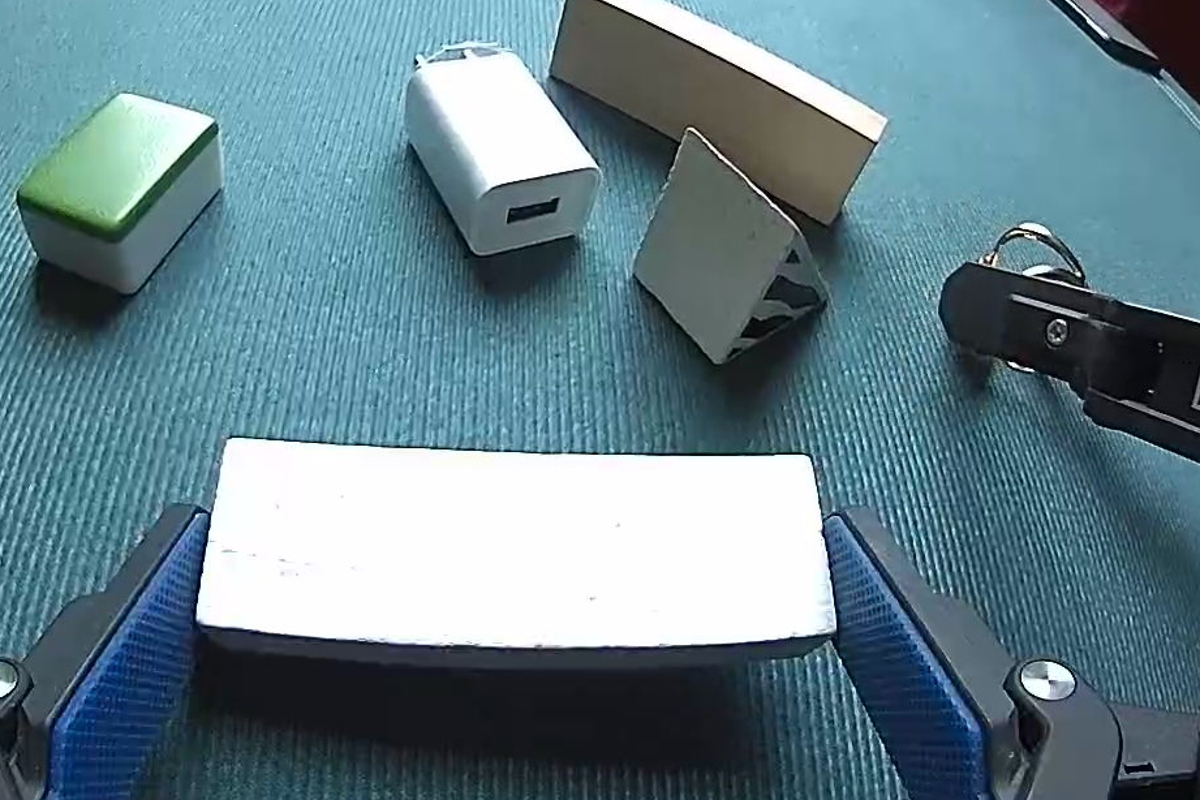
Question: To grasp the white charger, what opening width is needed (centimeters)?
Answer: around 3.0 cm

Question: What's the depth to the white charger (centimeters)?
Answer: around 16.0 cm

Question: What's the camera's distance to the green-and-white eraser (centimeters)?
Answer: around 14.1 cm

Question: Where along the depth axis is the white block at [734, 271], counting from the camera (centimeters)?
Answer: around 14.7 cm

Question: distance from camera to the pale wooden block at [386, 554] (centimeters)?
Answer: around 10.3 cm

